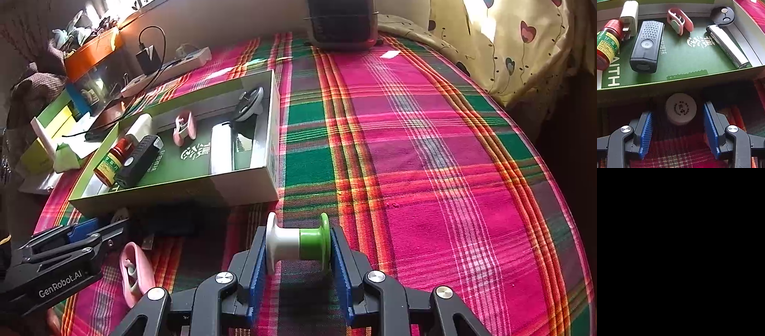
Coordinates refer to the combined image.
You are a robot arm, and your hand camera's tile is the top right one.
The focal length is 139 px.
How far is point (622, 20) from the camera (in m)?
0.153
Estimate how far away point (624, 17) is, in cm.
15.0
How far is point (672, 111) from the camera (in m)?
0.109
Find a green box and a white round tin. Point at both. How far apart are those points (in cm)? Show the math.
Green box: pixel (655, 91), depth ≈ 11.1 cm
White round tin: pixel (681, 108), depth ≈ 11.1 cm
Offset in the image plane ≈ 2.5 cm
Depth offset = 11.1 - 11.1 = 0.0 cm
Distance = √(offset in the image plane² + depth offset²) = √(2.5² + 0.0²) = 2.5 cm
